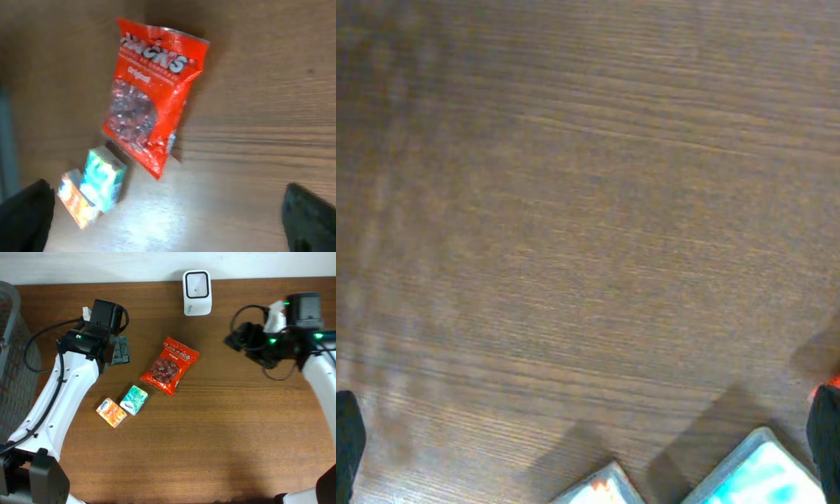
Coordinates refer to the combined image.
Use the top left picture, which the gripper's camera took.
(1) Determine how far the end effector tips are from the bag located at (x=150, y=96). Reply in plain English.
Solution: Distance from the fingertips to the bag located at (x=150, y=96): 21.9 centimeters.
